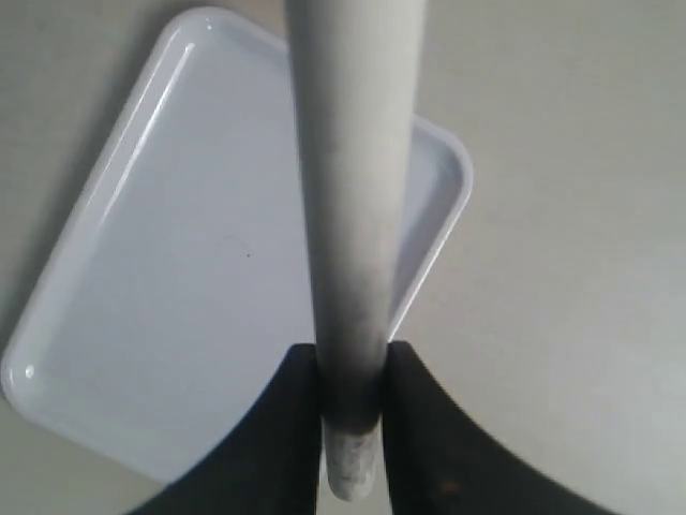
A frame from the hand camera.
What is the distance between the camera and the point at <496, 43>? In inches, please. Answer: Approximately 12.2 inches
What is the distance between the camera and the point at <62, 128>? In inches, please. Answer: Approximately 12.0 inches
What is the distance between the camera and the point at <251, 106>? In inches, please. Answer: Approximately 12.1 inches
What is the distance between the camera and the point at <571, 443>? In inches, please. Answer: Approximately 13.0 inches
What is the distance between the camera and the point at <355, 40>? In inches, please. Answer: Approximately 2.4 inches
What is the distance between the camera and the point at <456, 133>? In inches, please. Answer: Approximately 12.3 inches
Could you tell me how far apart the point at <456, 133> and the point at <427, 63> really are? In inches, please. Answer: Approximately 1.7 inches
What's the distance from my viewpoint to the point at <427, 63>? In inches, please. Answer: Approximately 12.2 inches
